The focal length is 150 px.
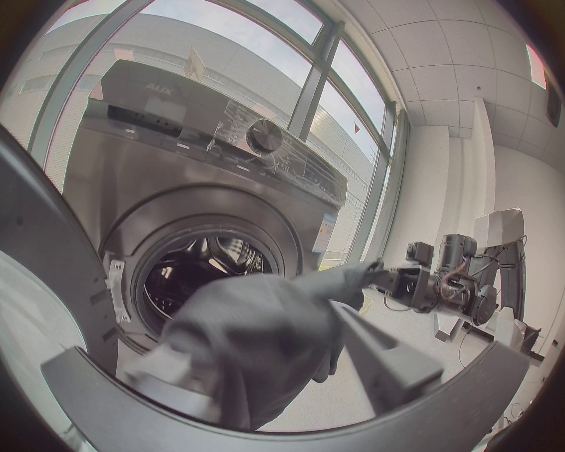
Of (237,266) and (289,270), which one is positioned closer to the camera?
(289,270)

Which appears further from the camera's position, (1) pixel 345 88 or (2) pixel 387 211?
(2) pixel 387 211

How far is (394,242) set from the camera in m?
1.763

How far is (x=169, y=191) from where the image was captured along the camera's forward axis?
0.196 meters

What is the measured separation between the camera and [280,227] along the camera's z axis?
335 millimetres

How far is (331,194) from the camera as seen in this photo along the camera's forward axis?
1.269ft

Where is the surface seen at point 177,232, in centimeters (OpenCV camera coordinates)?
(-16.9, 1.3, 21.9)

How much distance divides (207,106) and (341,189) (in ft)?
1.211

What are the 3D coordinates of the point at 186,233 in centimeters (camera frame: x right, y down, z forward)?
(-15.7, 1.4, 22.7)

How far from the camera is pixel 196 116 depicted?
0.592 feet

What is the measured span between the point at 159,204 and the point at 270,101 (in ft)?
3.465

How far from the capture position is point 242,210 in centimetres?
27.6

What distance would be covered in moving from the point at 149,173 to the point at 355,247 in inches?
82.50

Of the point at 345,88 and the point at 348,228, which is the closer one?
the point at 345,88

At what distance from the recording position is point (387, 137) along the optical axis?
173.9 cm

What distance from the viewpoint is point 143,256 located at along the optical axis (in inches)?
7.54

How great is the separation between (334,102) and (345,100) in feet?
0.606

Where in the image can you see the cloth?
(259,330)
